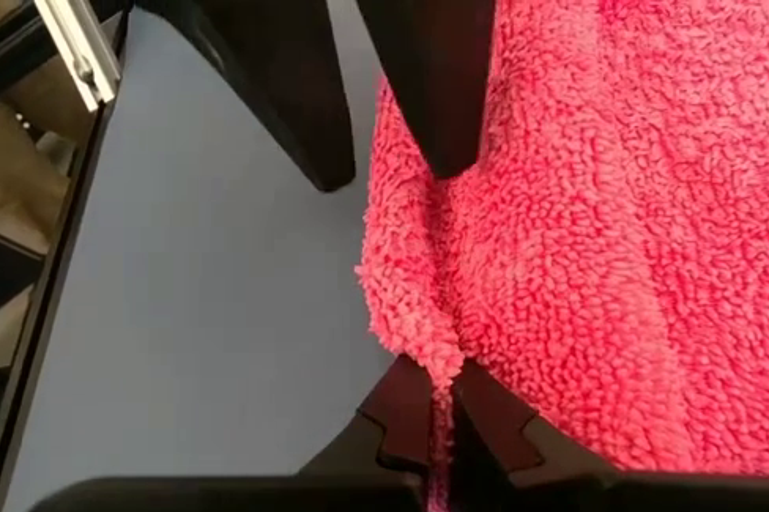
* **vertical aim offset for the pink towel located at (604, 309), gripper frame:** up 1.7cm
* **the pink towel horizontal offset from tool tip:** right 3.3cm
